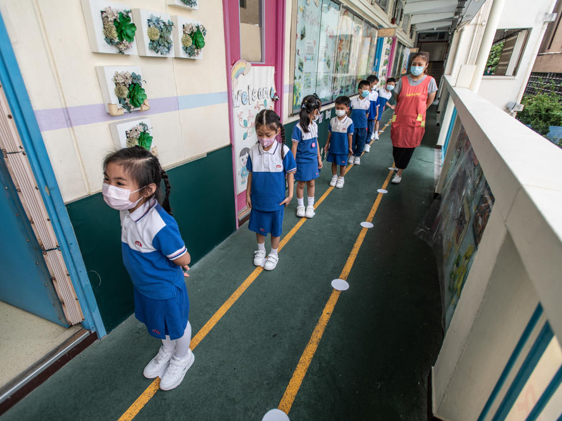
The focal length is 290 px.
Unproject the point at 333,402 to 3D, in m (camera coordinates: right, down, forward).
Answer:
(0.33, 1.24, 1.87)

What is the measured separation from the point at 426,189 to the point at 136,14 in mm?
5017

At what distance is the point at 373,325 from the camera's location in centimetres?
245

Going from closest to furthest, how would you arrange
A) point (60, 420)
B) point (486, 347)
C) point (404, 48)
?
1. point (486, 347)
2. point (60, 420)
3. point (404, 48)

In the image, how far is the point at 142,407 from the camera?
5.89 feet

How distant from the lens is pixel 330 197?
193 inches

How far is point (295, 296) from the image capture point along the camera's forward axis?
108 inches

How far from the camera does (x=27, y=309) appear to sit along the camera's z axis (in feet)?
7.70

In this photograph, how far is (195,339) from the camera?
2268 millimetres

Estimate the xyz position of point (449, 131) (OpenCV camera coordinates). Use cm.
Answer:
(391, -184, 691)

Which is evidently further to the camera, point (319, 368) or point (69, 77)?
point (319, 368)

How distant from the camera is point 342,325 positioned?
96.1 inches

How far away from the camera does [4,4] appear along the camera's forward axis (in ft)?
4.43

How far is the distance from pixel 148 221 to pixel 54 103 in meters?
0.91

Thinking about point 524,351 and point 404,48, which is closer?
point 524,351

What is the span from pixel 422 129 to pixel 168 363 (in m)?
4.68

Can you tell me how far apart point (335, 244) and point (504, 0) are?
437 centimetres

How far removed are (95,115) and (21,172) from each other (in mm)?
545

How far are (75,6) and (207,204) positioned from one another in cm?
189

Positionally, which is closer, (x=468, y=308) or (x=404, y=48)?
(x=468, y=308)

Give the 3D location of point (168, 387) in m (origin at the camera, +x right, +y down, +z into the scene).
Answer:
(-0.75, 1.17, 1.88)

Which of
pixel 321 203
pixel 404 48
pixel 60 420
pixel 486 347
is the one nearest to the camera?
pixel 486 347

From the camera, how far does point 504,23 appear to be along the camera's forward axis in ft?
32.0
